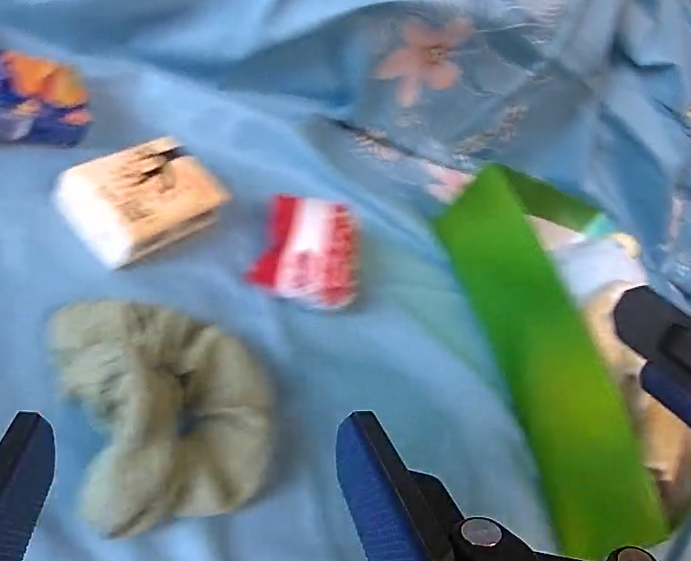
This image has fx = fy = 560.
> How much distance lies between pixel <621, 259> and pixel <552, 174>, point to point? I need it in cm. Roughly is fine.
Around 26 cm, point to point.
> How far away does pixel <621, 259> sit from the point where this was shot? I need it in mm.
Roughly 393 mm.
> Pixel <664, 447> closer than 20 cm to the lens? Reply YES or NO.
NO
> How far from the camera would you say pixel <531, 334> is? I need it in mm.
I'd estimate 347 mm.
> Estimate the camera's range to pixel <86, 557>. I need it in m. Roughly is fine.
0.17 m, roughly.
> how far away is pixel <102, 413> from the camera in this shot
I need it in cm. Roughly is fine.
19 cm.
